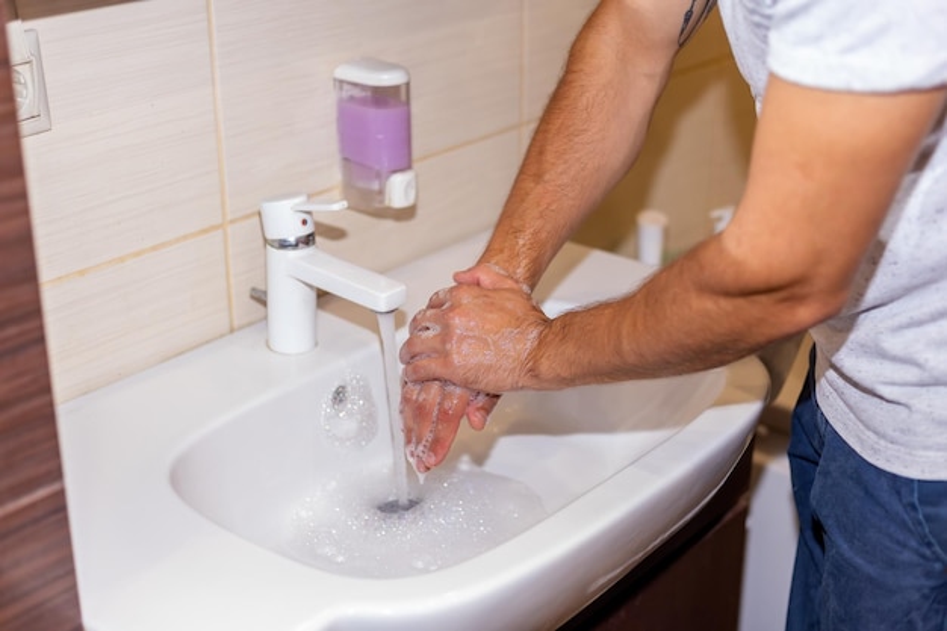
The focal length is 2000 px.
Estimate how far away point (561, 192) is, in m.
1.938
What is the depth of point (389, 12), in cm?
200.8
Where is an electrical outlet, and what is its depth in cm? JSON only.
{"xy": [31, 87], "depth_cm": 172.3}
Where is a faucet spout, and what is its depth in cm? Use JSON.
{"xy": [310, 274], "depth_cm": 190.1}
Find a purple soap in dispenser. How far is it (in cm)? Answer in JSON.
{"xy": [375, 135], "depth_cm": 198.5}
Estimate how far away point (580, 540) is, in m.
1.690
